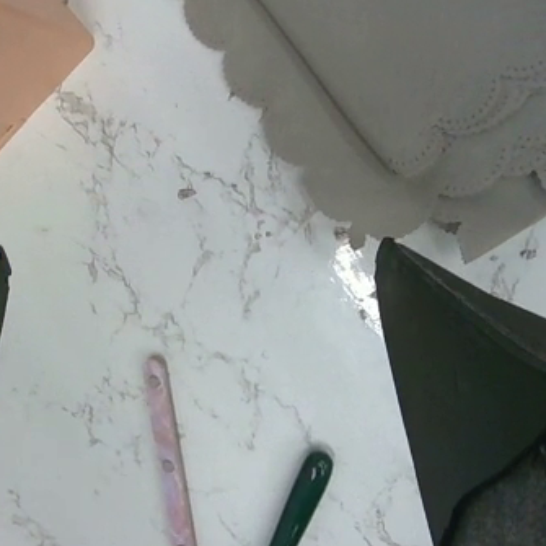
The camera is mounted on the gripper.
Operator: How much further along its pointing direction must the tool tip go to reach the level of the pale pink handle at pixel [157, 374]?
Robot: 60 mm.
Operator: How far are the tips of the gripper jaws from the dark green handle at pixel [315, 471]?
Robot: 214 mm.
Operator: Compute the lateral displacement of the pale pink handle at pixel [157, 374] from the center of the fingertips.
Robot: 19 mm left.
